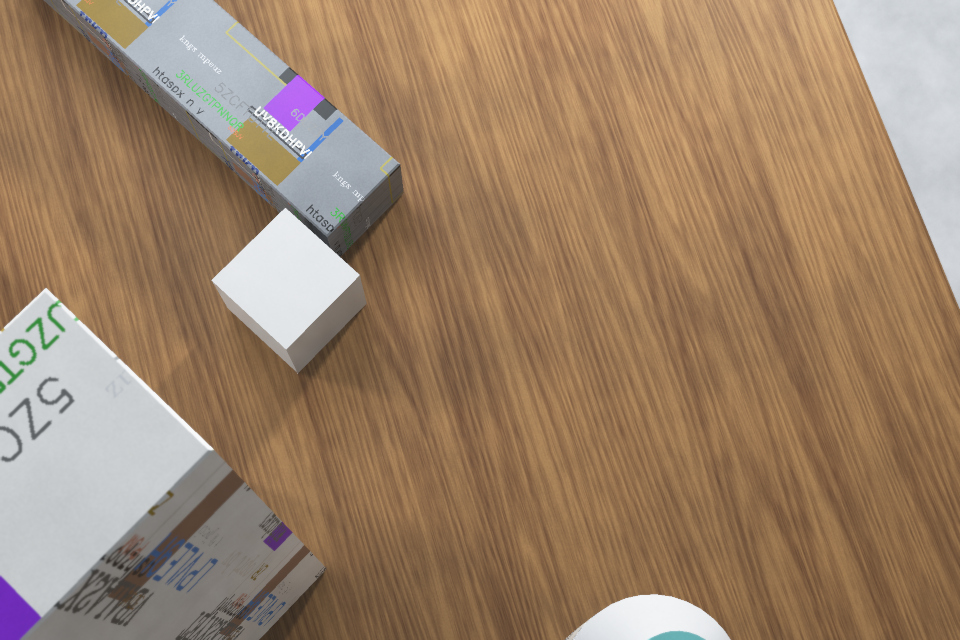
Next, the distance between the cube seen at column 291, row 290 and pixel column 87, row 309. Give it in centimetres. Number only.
10.5

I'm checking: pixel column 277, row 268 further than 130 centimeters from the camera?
No

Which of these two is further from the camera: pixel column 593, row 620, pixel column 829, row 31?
pixel column 829, row 31

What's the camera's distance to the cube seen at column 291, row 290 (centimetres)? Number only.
60.6

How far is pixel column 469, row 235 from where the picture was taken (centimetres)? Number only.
65.9

